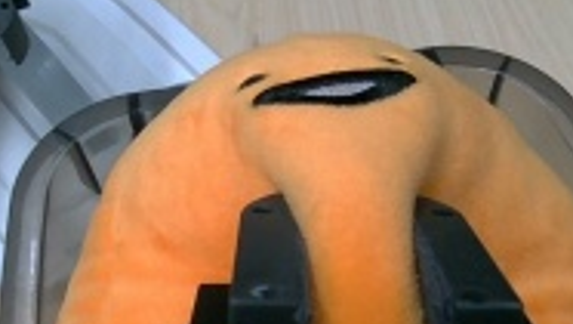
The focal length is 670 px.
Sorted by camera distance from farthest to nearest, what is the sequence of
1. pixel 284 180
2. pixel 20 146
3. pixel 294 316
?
pixel 20 146 → pixel 284 180 → pixel 294 316

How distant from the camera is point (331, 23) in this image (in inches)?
16.72

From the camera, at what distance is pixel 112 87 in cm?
38.9

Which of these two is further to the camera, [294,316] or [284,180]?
[284,180]

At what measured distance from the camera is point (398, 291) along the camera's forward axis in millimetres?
86

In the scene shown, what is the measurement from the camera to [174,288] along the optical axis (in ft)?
0.329

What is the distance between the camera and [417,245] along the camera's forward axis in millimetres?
91

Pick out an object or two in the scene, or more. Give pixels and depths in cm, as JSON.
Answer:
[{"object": "plush toy", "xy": [352, 232], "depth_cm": 9.0}]

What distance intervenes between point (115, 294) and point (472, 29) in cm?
36.1

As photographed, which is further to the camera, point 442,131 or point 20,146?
point 20,146

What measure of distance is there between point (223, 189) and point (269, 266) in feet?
0.111

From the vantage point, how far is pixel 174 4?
0.441 m

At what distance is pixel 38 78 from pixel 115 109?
158 millimetres

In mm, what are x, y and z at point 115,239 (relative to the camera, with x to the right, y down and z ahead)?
(-29, 13, 113)

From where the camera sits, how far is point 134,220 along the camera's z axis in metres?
0.114

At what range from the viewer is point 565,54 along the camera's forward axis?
0.402 metres

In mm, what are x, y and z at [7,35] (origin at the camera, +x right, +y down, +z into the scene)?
(-101, -46, 244)

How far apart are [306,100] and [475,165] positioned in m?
0.034
